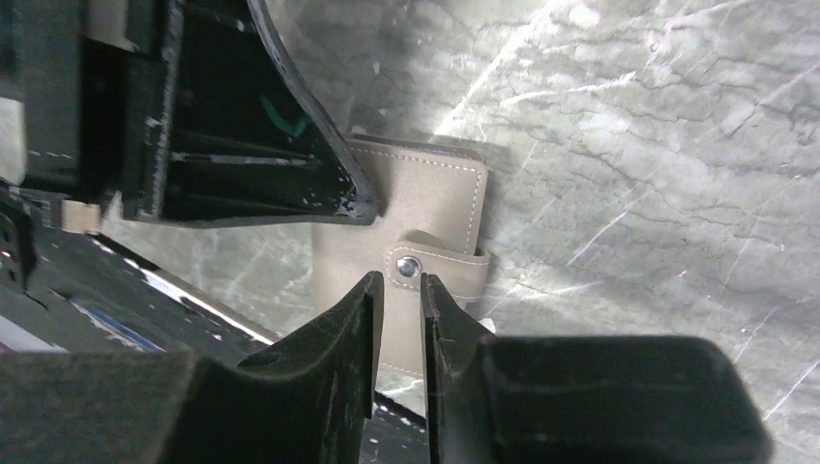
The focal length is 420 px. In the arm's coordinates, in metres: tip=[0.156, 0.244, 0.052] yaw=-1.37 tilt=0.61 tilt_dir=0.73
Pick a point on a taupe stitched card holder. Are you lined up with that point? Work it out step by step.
Taupe stitched card holder: pixel (428, 178)
Spot straight below the gripper: (427, 252)
Gap right in the image ≈ 0.000 m
Gap up in the image ≈ 0.031 m
Image right, in the arm's axes = (cos(yaw), sin(yaw)) = (cos(-1.37), sin(-1.37)) = (0.199, -0.980)
Image up, in the arm's axes = (-sin(yaw), cos(yaw)) = (0.980, 0.199)
Move = gap right × image right + gap up × image up = 0.000 × (0.199, -0.980) + 0.031 × (0.980, 0.199) = (0.030, 0.006) m
Goal = tip + move = (0.156, 0.244) + (0.030, 0.006) = (0.186, 0.250) m
Distance to move = √(0.030² + 0.006²) = 0.031 m
Lined up (within 0.02 m)? 0.031 ≥ 0.02, so no
